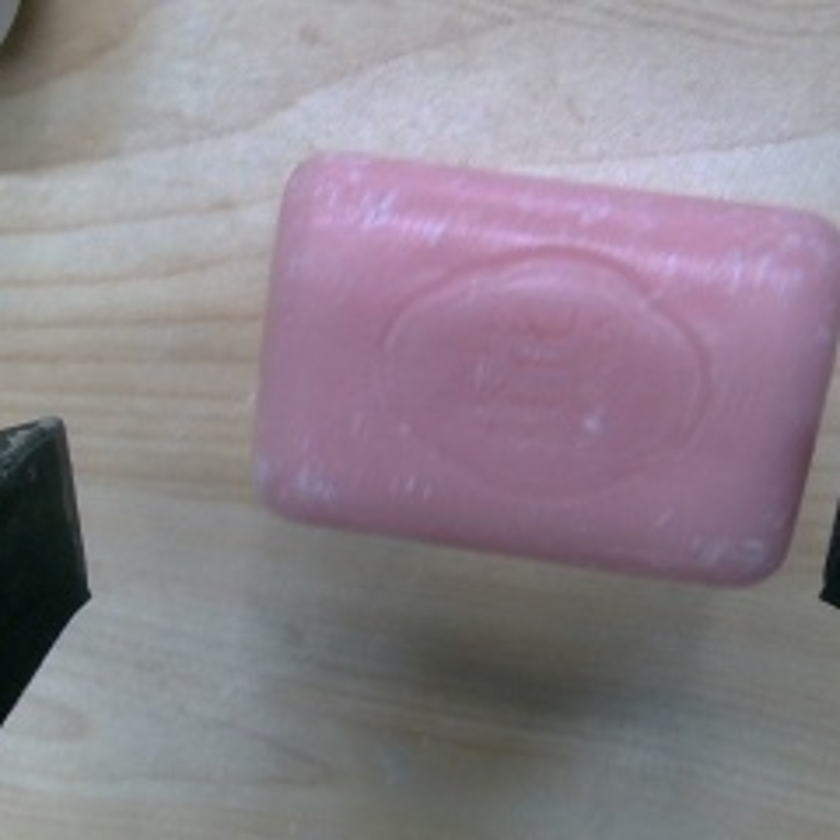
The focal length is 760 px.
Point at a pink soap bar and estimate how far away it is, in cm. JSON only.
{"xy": [551, 341], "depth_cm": 9.9}
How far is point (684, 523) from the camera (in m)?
0.100
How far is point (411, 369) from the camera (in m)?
0.101
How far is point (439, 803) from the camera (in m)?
0.139
